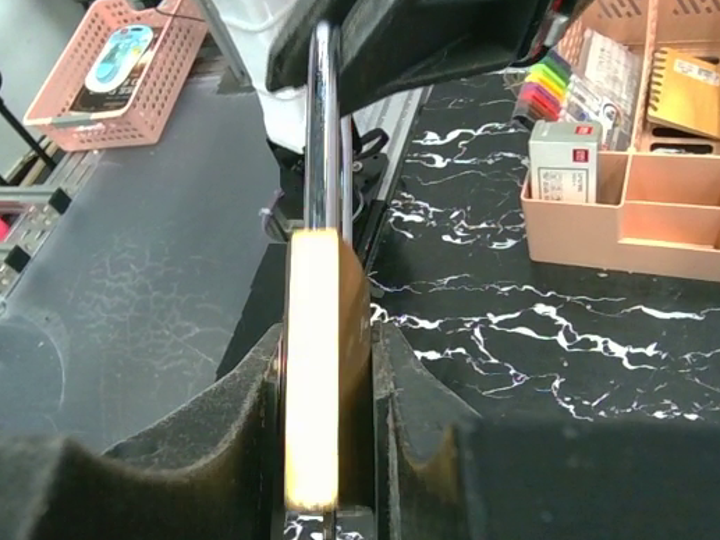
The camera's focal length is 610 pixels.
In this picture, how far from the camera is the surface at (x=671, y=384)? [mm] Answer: 479 mm
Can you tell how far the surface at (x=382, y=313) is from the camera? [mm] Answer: 607 mm
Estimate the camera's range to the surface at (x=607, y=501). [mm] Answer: 31 mm
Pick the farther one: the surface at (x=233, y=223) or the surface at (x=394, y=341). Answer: the surface at (x=233, y=223)
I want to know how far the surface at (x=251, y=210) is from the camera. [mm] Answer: 764 mm
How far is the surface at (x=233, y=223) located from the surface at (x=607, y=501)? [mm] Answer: 753 mm
